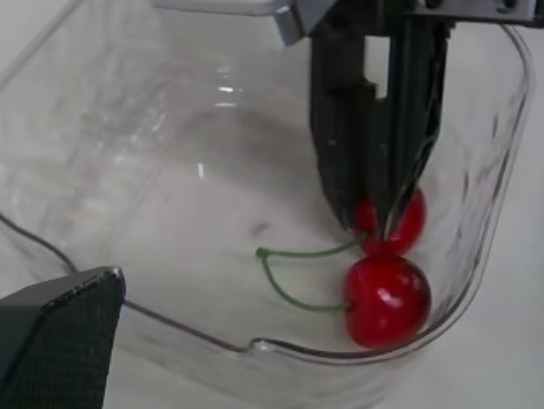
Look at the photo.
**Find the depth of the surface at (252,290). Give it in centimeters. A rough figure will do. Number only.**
24

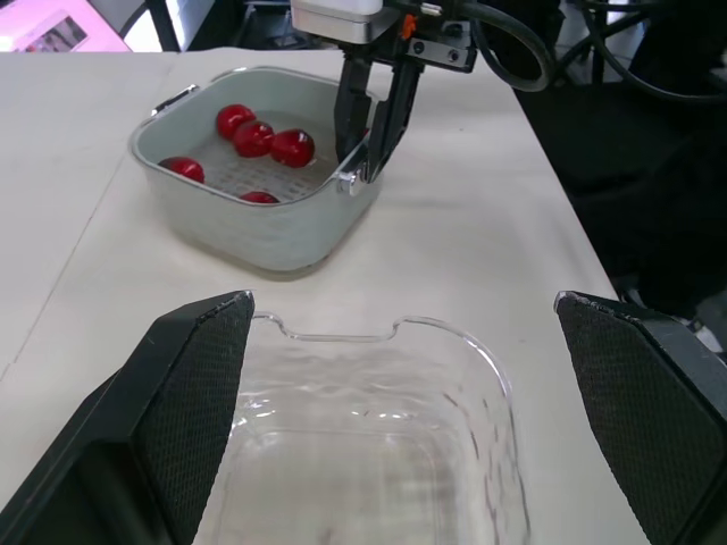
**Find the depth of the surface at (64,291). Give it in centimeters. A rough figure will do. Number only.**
30

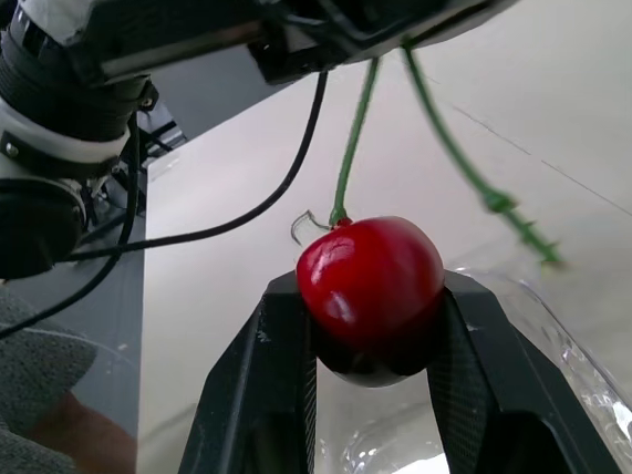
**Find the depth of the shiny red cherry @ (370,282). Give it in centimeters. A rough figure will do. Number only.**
7

